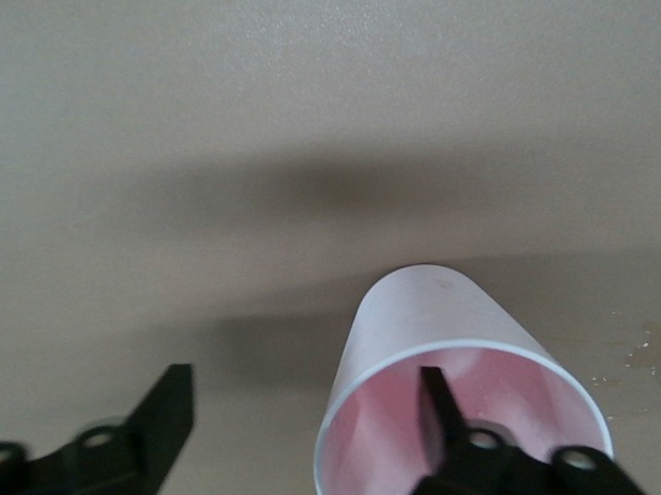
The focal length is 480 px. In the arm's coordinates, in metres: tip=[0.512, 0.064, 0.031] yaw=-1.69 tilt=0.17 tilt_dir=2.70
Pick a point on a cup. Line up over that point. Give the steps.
Cup: pixel (425, 317)
Going straight down, the gripper lands at: (317, 326)
Offset right in the picture ≈ 0.037 m
Offset up in the picture ≈ 0.036 m
Picture right, in the arm's axes = (cos(yaw), sin(yaw)) = (cos(-1.69), sin(-1.69)) = (-0.119, -0.993)
Picture up, in the arm's axes = (-sin(yaw), cos(yaw)) = (0.993, -0.119)
Move = offset right * picture right + offset up * picture up = 0.037 * (-0.119, -0.993) + 0.036 * (0.993, -0.119) = (0.031, -0.041) m
New position = tip + move = (0.512, 0.064) + (0.031, -0.041) = (0.543, 0.023) m
Distance to move = sqrt(0.031^2 + (-0.041)^2) = 0.051 m
Lined up already (within 0.02 m)? 0.051 >= 0.02, so no
